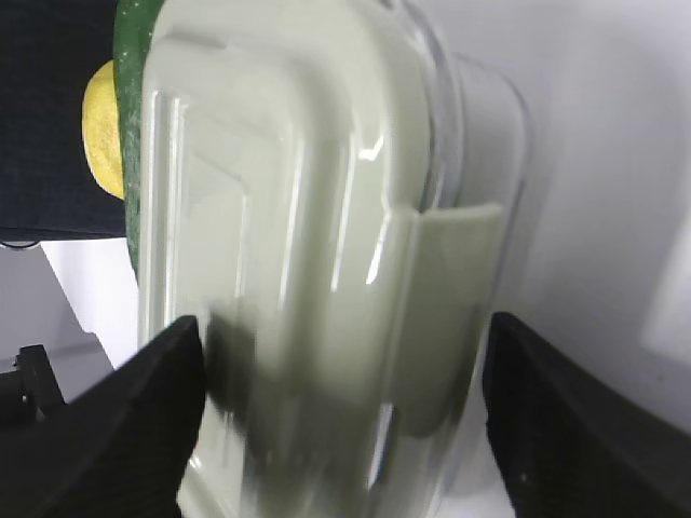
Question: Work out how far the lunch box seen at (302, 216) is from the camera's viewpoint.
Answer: 8.7 cm

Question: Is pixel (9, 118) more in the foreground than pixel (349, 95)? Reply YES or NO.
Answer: NO

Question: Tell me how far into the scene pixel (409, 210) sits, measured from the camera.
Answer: 8.1 cm

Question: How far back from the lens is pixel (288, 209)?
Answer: 8.8 cm

